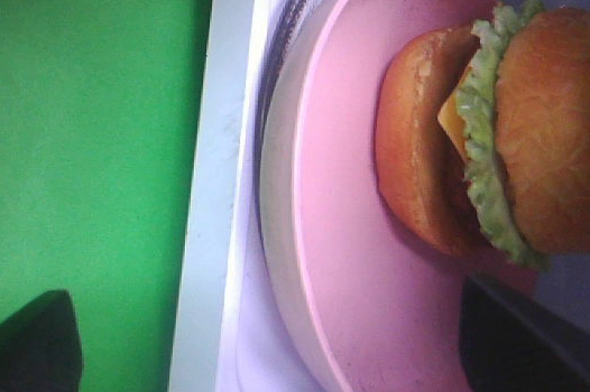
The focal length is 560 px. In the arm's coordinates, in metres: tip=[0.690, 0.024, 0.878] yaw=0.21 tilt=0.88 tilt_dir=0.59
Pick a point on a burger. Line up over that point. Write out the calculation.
Burger: pixel (513, 133)
Spot straight below the gripper: (31, 253)
Gap right in the image ~ 0.128 m
Gap up in the image ~ 0.040 m
Image right, in the arm's axes = (cos(yaw), sin(yaw)) = (cos(0.21), sin(0.21)) = (0.978, 0.208)
Image up, in the arm's axes = (-sin(yaw), cos(yaw)) = (-0.208, 0.978)
Move = gap right * image right + gap up * image up = 0.128 * (0.978, 0.208) + 0.040 * (-0.208, 0.978) = (0.117, 0.066) m
Goal = tip + move = (0.690, 0.024) + (0.117, 0.066) = (0.807, 0.090) m
Distance to move = sqrt(0.117**2 + 0.066**2) = 0.134 m
Lined up before moving (within 0.02 m)? 0.134 >= 0.02, so no
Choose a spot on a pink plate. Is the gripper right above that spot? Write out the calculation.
Pink plate: pixel (350, 264)
Spot straight below the gripper: (31, 253)
Gap right in the image ~ 0.117 m
Gap up in the image ~ -0.017 m
Image right, in the arm's axes = (cos(yaw), sin(yaw)) = (cos(0.21), sin(0.21)) = (0.978, 0.208)
Image up, in the arm's axes = (-sin(yaw), cos(yaw)) = (-0.208, 0.978)
Move = gap right * image right + gap up * image up = 0.117 * (0.978, 0.208) + (-0.017) * (-0.208, 0.978) = (0.118, 0.008) m
Goal = tip + move = (0.690, 0.024) + (0.118, 0.008) = (0.808, 0.032) m
Distance to move = sqrt(0.118**2 + 0.008**2) = 0.118 m
Lined up (within 0.02 m)? 0.118 >= 0.02, so no
